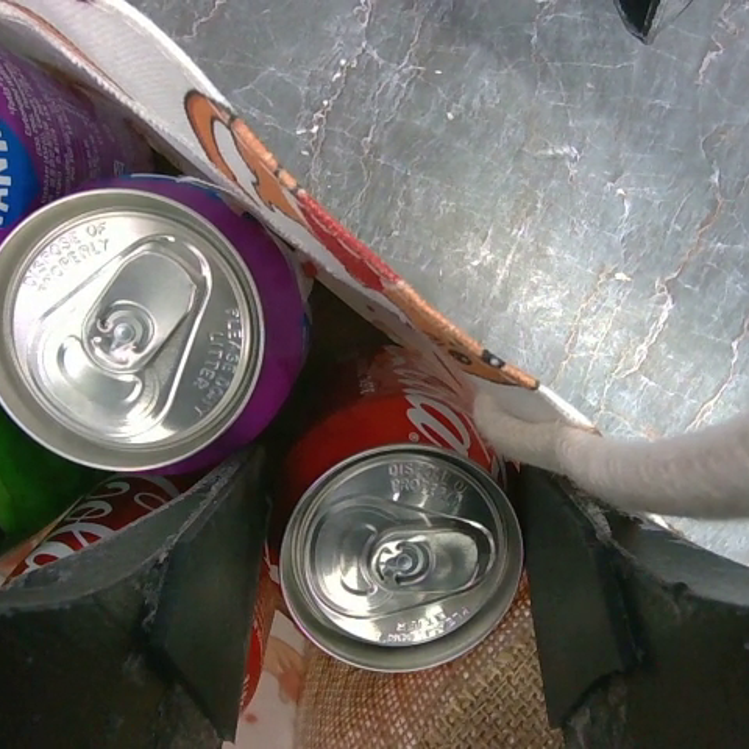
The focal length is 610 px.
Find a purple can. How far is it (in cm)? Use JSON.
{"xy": [141, 308], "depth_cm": 11.7}
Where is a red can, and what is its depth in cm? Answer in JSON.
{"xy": [124, 498], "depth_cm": 14.8}
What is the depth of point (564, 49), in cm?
22.3
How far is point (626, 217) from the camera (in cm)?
23.8
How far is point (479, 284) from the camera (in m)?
0.237
